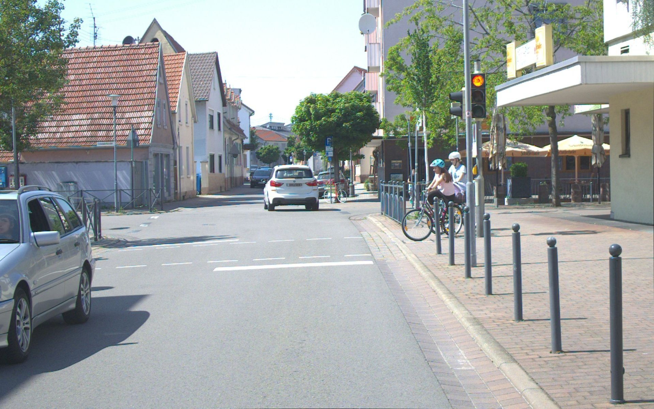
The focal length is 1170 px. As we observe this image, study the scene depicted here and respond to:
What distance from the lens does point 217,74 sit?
73890mm

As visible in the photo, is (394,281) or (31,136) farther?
(31,136)

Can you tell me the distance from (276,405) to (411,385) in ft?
3.54

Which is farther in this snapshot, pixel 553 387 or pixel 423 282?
pixel 423 282

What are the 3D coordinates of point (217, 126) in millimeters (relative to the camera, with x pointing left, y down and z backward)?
(6672, -4586, -72703)

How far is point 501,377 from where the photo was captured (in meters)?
8.61

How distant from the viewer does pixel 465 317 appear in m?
11.6

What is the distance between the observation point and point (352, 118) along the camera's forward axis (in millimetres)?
52244

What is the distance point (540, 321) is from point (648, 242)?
27.0ft

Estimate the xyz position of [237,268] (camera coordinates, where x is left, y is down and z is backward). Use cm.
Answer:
(132, 103, -1771)

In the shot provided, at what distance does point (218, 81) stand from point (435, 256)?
56.4 metres

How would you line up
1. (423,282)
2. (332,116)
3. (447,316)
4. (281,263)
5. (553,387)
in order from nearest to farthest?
(553,387), (447,316), (423,282), (281,263), (332,116)

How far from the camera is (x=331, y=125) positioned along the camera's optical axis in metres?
52.1

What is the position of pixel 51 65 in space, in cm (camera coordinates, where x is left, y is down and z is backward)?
(597, -292, -2545)

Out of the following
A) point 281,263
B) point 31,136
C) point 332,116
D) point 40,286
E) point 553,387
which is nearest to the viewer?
point 553,387

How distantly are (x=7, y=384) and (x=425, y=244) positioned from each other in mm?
12506

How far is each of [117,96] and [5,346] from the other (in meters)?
46.7

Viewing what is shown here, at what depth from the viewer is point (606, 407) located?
7297 mm

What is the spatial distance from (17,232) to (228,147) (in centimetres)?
6687

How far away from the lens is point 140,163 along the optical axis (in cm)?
4857

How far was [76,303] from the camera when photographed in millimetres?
11581

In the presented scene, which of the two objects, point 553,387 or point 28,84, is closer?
point 553,387

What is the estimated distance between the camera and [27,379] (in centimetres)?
869
